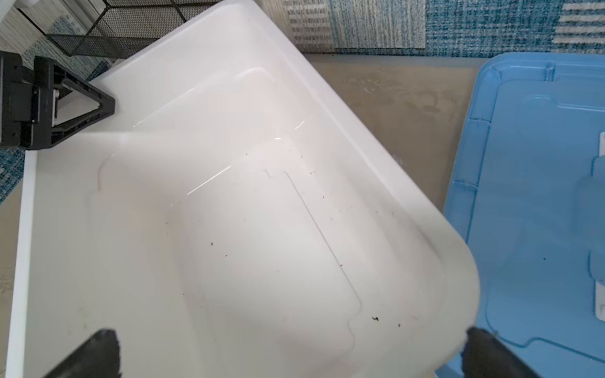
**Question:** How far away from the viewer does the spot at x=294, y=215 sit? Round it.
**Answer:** Approximately 15 inches.

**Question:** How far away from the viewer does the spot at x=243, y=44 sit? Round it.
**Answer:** Approximately 14 inches.

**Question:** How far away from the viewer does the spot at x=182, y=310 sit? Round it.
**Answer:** Approximately 14 inches.

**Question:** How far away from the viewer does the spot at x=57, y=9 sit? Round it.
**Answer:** Approximately 25 inches.

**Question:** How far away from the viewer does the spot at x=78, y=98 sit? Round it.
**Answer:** Approximately 12 inches.

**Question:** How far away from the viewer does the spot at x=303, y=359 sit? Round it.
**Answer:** Approximately 13 inches.

